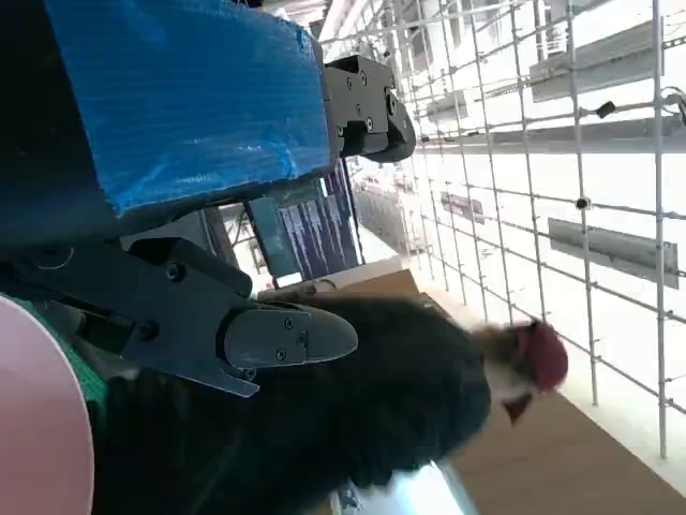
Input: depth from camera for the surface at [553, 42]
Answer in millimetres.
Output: 2532 millimetres
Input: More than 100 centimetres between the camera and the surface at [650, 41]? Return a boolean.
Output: true
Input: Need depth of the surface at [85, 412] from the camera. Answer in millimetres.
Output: 316 millimetres
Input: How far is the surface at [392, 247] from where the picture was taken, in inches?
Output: 195.1 inches
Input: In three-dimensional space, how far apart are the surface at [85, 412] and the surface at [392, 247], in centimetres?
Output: 471.4 centimetres
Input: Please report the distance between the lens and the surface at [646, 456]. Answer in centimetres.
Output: 226.0 centimetres
